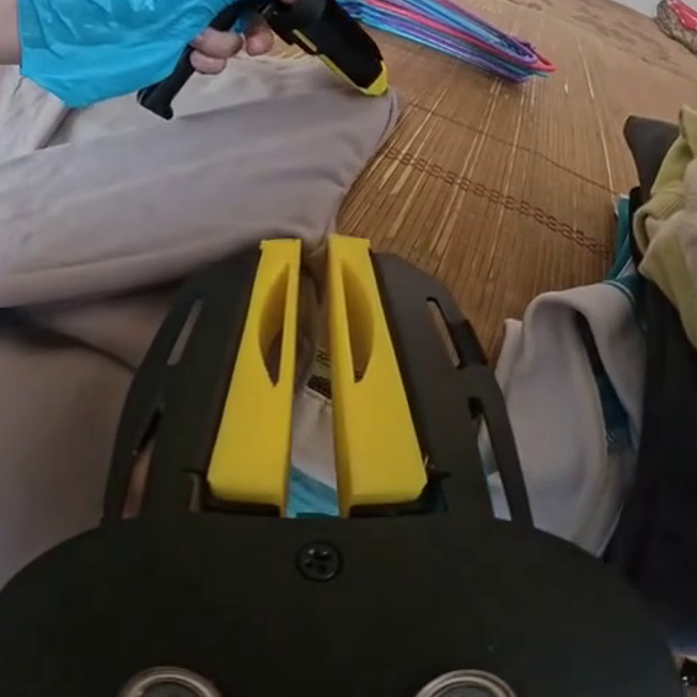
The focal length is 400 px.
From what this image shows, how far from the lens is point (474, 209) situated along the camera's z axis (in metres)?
0.32

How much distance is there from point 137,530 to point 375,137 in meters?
0.35

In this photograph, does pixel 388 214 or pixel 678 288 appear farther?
pixel 388 214

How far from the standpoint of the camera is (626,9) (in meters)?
1.25

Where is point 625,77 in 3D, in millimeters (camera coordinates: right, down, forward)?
(614, -528, 623)

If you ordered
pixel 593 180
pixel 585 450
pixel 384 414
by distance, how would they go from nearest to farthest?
pixel 384 414 < pixel 585 450 < pixel 593 180

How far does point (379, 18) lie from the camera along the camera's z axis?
0.50 m

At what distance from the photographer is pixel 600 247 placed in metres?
0.33

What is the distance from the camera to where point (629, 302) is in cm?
22.3

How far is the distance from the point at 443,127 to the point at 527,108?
171 mm

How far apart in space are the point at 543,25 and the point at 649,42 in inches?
26.99

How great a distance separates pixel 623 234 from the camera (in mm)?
320

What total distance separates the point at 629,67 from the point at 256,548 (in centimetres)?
114.8

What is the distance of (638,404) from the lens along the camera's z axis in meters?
0.19

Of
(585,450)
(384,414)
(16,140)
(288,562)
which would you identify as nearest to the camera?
(288,562)

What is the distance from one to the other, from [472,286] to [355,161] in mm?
136

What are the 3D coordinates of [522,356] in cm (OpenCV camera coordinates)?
(9.3, 0.7, 21.1)

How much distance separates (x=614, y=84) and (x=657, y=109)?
98mm

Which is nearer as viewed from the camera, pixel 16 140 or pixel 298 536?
pixel 298 536

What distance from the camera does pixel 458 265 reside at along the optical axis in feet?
0.94

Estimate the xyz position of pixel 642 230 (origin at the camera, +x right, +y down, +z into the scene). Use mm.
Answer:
(162, -54, 184)

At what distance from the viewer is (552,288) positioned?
29.1 cm

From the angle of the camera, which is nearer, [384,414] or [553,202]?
[384,414]
